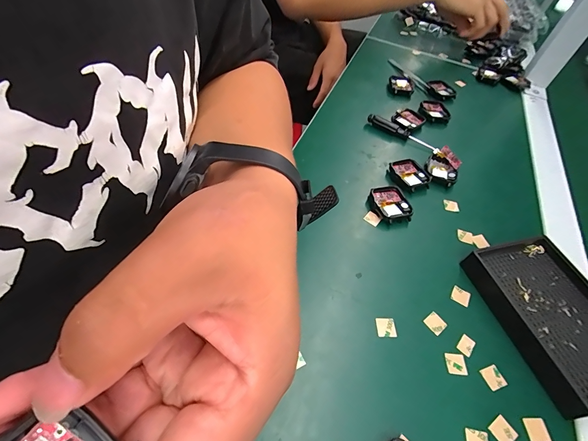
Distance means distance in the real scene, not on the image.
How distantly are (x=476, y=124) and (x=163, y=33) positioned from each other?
44.8 cm

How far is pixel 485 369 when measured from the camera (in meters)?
0.248

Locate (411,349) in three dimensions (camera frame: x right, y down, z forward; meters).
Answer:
(0.094, 0.104, 0.254)

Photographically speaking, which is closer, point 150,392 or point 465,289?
point 150,392

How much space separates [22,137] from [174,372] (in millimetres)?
119

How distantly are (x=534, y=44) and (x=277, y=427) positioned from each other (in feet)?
2.736

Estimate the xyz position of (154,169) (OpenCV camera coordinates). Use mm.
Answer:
(-89, -32, 201)

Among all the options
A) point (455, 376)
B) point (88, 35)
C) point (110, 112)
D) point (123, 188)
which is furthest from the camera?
point (455, 376)

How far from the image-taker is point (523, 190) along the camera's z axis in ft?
1.302

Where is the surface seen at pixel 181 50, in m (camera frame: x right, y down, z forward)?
(-0.068, -0.102, 0.190)

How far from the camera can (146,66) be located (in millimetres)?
171

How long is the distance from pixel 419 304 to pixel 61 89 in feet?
0.939

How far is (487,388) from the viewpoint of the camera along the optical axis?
241mm

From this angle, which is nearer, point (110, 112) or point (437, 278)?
point (110, 112)

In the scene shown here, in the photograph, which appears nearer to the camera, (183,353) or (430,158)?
(183,353)

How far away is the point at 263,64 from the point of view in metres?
0.291

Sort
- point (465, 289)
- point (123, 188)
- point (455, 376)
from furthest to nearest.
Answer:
point (465, 289), point (455, 376), point (123, 188)

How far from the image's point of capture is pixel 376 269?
29.7 centimetres

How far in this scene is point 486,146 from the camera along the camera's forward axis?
1.443 ft

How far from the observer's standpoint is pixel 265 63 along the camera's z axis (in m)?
0.292

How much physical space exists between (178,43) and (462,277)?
0.981 ft

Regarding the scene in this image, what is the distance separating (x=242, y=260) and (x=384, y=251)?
23.6 centimetres

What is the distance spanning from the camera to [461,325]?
26.8 cm
